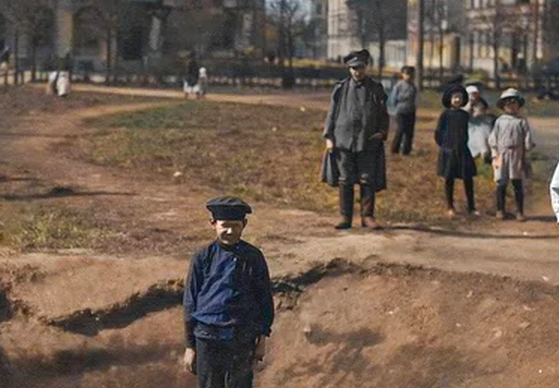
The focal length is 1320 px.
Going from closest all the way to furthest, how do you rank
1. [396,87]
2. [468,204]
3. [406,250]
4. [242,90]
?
[406,250] < [468,204] < [396,87] < [242,90]

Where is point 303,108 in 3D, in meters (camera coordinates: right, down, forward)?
(0.73, -2.63, 40.64)

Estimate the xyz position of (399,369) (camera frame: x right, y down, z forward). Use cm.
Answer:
(87, 128, 968)

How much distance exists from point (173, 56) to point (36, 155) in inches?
1736

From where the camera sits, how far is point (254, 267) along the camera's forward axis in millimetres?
7436

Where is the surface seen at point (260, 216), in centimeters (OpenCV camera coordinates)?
(-21, 24, 1426)

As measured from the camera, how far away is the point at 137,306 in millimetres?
10663

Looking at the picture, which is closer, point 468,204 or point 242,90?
point 468,204

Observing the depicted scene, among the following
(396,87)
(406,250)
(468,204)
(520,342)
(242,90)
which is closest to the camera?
(520,342)

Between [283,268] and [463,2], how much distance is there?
65.8 metres

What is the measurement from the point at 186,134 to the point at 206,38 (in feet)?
126

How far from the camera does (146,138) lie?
84.2 feet

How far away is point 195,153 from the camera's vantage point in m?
22.7

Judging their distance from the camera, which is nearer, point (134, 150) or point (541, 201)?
point (541, 201)

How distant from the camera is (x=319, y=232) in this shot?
42.8 feet

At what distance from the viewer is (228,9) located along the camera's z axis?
219 feet

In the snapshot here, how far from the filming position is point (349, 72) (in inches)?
508

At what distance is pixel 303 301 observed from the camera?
10.9m

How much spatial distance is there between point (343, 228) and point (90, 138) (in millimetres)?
13707

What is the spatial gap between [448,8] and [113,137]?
52.6 meters

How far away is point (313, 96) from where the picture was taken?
50.4 meters

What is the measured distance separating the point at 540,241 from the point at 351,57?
2.56 m
